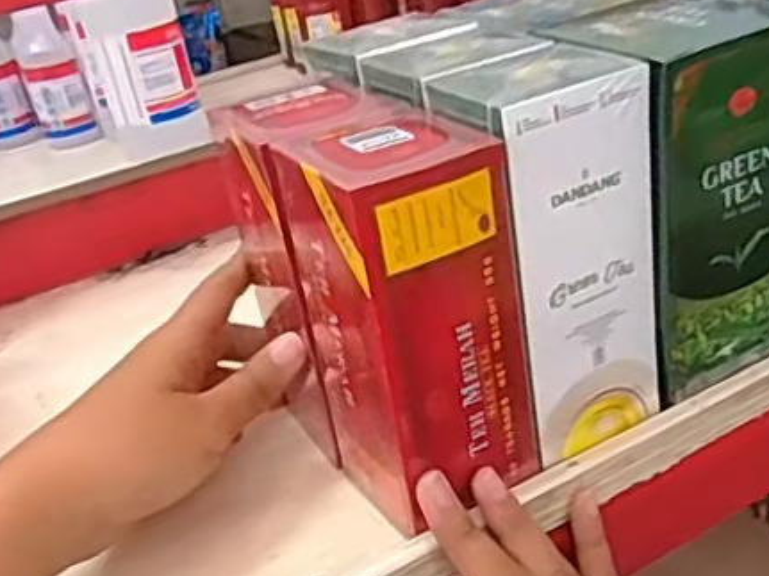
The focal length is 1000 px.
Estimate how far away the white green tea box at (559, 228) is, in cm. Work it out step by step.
Edge pixels: (521, 52), (644, 420)
Actual size: about 14.6 cm
Size in pixels = sqrt((644 - 521)^2 + (420 - 52)^2) = 388 px
Depth = focal length * actual size / size in pixels = 1000 * 14.6 / 388 = 37.6 cm
